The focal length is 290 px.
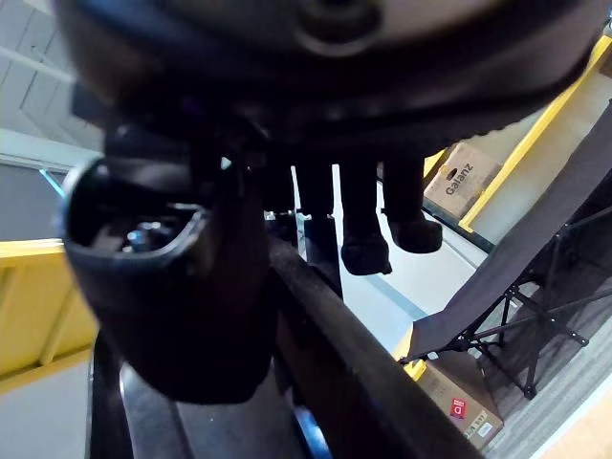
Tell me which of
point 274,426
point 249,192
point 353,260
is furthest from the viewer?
point 353,260

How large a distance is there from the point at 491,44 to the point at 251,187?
0.161 feet

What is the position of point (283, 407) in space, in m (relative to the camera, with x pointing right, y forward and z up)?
(-0.009, 0.089, -0.053)

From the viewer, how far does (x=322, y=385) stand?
64 mm

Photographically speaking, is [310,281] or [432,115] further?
[310,281]

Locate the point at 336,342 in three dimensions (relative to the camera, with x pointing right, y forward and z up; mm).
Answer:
(5, 63, -24)

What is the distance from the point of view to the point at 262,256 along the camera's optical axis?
0.220 feet

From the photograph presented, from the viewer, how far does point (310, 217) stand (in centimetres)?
12.5

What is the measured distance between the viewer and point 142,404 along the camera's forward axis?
12.0 centimetres

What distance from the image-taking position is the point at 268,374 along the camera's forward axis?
80 mm

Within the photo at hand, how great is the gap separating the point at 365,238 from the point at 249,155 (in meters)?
0.080

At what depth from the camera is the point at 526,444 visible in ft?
3.559

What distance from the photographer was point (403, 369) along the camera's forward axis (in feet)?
0.201

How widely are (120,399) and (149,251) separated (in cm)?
13.6

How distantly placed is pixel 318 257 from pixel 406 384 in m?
0.067

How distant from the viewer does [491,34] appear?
0.043 meters

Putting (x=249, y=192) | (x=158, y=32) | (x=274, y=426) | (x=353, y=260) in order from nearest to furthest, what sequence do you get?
1. (x=158, y=32)
2. (x=249, y=192)
3. (x=274, y=426)
4. (x=353, y=260)

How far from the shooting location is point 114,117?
1.94 inches

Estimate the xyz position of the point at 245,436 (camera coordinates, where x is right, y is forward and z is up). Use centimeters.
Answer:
(-2.1, 9.2, -6.4)

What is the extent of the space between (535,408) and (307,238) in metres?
1.547

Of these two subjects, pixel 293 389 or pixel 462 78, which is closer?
pixel 462 78

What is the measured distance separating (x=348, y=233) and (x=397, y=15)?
96 millimetres

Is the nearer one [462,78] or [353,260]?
[462,78]
